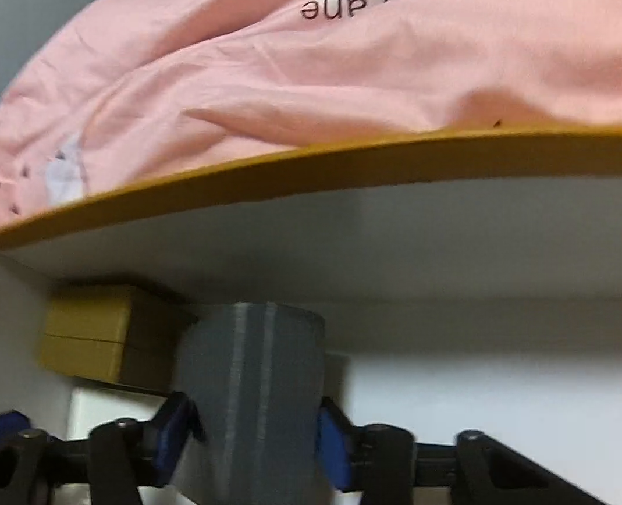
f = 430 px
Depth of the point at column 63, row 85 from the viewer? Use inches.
~13.8 in
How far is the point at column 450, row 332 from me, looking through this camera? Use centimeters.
~17.1 cm
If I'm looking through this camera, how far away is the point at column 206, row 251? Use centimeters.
~15.0 cm
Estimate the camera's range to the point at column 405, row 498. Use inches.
~2.5 in
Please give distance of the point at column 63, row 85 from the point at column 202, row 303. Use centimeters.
~29.8 cm
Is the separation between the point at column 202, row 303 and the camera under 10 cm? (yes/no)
No
